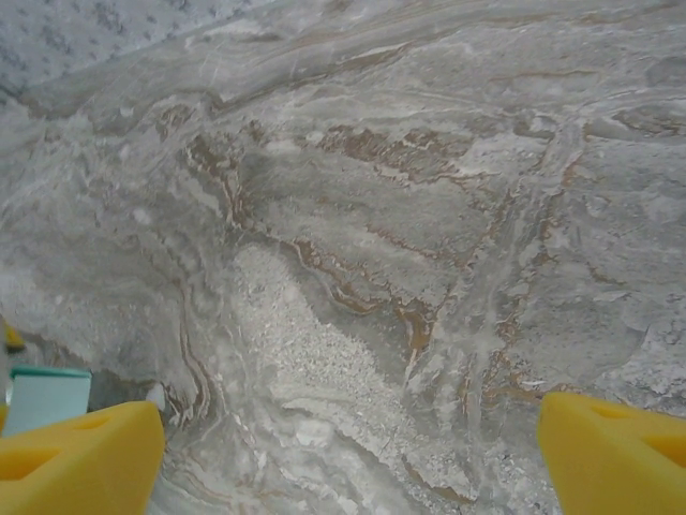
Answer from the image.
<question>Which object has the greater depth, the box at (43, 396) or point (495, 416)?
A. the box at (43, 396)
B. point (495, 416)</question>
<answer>A.</answer>
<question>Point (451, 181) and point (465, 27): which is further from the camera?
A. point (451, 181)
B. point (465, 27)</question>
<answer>B.</answer>
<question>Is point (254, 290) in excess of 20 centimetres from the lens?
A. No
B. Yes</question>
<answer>B.</answer>
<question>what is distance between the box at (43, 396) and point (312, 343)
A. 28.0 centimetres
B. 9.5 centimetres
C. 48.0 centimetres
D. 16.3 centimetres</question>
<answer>D.</answer>
